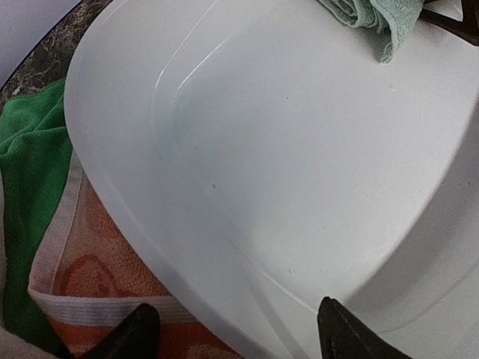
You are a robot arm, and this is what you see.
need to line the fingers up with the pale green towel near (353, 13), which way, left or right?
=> It's right for the pale green towel near (353, 13).
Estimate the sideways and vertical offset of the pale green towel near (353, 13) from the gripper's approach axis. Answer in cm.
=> It's 9.2 cm right and 14.3 cm up in the gripper's frame.
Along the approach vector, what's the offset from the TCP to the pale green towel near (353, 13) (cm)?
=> 13.5 cm ahead.
